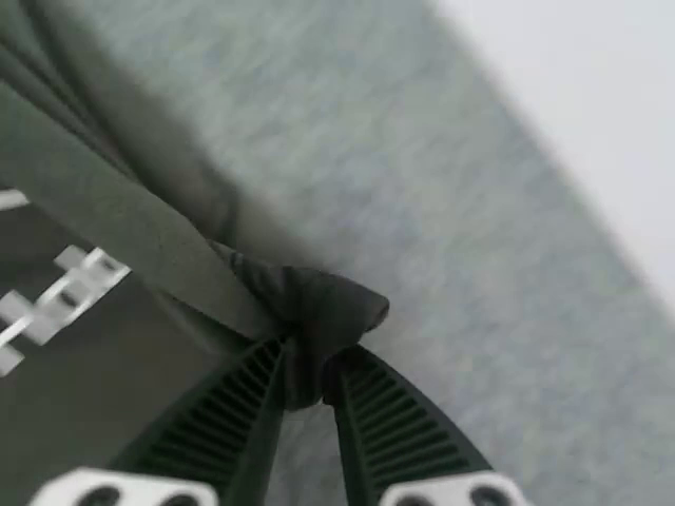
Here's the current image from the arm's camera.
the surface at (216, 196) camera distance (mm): 193
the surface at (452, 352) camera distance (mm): 254
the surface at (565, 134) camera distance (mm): 319
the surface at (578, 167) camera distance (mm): 333
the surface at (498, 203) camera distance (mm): 288
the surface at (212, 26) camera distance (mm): 200
